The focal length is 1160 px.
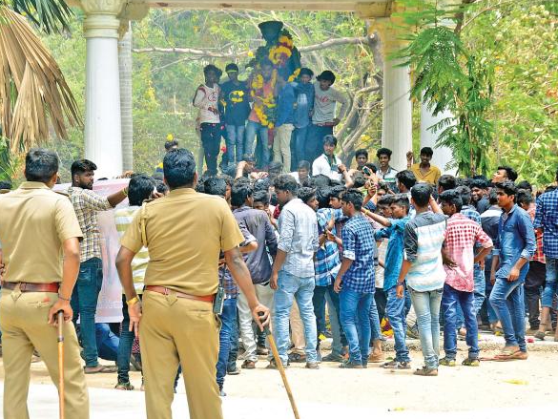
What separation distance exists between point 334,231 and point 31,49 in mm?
7920

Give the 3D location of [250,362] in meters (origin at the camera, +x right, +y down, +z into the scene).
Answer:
(-0.28, 1.52, 11.49)

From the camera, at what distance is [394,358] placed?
11.8 metres

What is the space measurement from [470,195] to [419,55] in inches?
124

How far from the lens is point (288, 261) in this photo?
36.7 ft

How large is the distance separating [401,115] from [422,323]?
393 inches

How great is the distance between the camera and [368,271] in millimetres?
11363

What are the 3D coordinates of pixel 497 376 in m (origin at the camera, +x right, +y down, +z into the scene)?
(2.09, 1.60, 11.05)

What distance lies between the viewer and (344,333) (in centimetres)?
1193

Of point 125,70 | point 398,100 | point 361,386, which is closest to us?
point 361,386

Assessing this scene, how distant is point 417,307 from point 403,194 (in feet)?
4.38

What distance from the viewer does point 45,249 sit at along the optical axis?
6.93 metres

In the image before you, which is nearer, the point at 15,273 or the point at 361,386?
the point at 15,273

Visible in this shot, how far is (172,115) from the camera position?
168 ft

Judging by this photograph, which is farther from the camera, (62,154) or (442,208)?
(62,154)

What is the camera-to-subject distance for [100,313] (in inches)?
425

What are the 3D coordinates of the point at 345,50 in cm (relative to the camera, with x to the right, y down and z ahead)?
(208, -496, 3592)

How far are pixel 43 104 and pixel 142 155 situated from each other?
3059 cm

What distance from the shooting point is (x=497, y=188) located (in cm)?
1232

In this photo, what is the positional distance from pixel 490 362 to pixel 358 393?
90.1 inches

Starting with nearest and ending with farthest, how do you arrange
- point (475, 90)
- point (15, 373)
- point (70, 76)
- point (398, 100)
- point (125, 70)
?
1. point (15, 373)
2. point (475, 90)
3. point (398, 100)
4. point (125, 70)
5. point (70, 76)

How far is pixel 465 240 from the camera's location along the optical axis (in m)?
11.3
